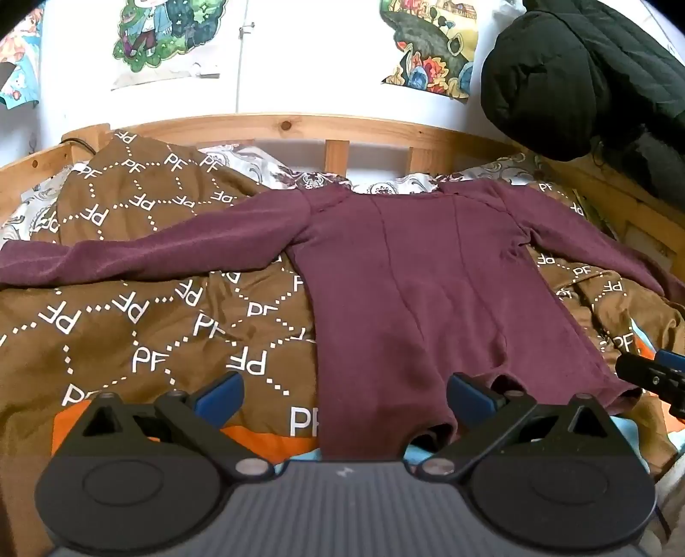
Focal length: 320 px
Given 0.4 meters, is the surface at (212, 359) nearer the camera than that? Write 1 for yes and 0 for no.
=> 1
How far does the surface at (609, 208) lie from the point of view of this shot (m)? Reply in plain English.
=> The surface at (609, 208) has a depth from the camera of 0.494 meters.
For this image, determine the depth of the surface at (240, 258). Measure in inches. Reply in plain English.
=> In camera coordinates, the surface at (240, 258) has a depth of 13.8 inches.
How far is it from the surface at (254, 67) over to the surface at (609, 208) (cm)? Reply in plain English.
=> The 3D distance between the surface at (254, 67) and the surface at (609, 208) comes to 81.2 centimeters.
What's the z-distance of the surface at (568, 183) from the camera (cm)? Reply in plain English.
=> Seen from the camera, the surface at (568, 183) lies at a depth of 58.9 centimeters.
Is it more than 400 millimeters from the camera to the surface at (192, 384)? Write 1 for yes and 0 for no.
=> 0
